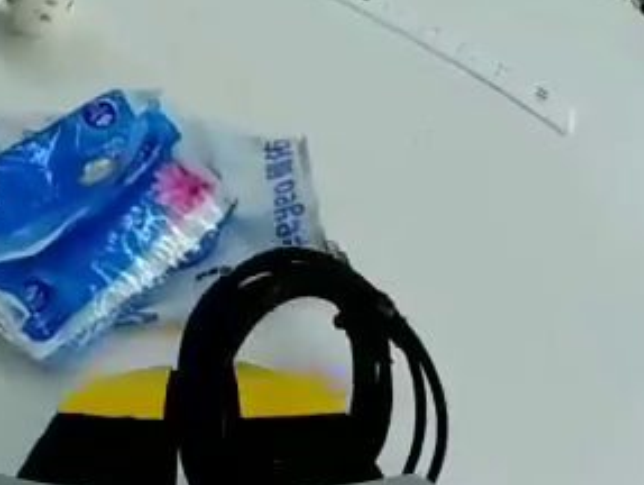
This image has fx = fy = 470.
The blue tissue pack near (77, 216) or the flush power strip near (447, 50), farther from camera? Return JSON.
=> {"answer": "flush power strip"}
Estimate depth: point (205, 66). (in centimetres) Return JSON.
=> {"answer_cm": 31.0}
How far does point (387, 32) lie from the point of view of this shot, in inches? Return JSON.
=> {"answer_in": 15.4}
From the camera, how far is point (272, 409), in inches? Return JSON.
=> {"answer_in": 3.6}
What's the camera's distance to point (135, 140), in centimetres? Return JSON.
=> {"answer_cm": 20.8}
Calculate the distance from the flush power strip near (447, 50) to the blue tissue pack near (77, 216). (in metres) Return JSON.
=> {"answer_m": 0.349}
